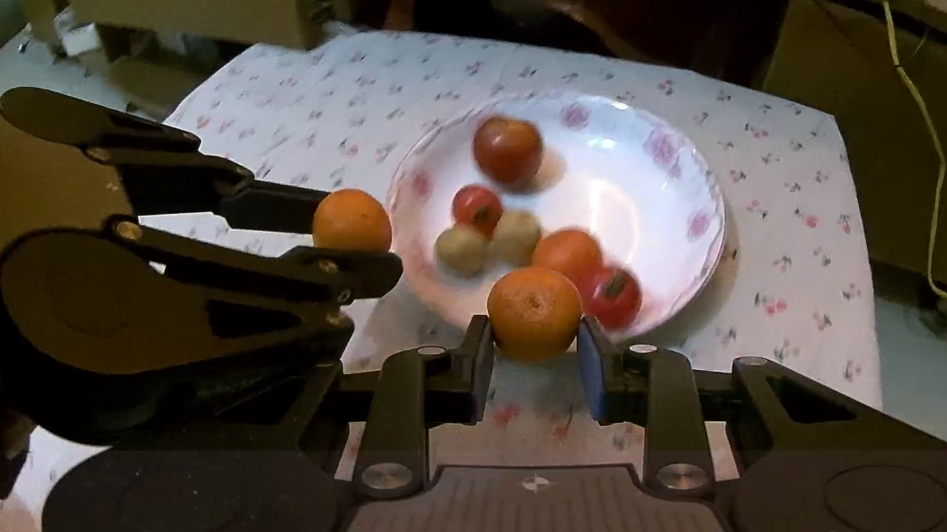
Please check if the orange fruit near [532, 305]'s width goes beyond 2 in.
no
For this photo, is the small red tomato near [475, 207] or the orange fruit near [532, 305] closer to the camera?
the orange fruit
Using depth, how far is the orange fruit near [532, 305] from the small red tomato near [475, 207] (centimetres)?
~12.3 cm
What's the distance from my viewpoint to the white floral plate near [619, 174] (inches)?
~12.0 in
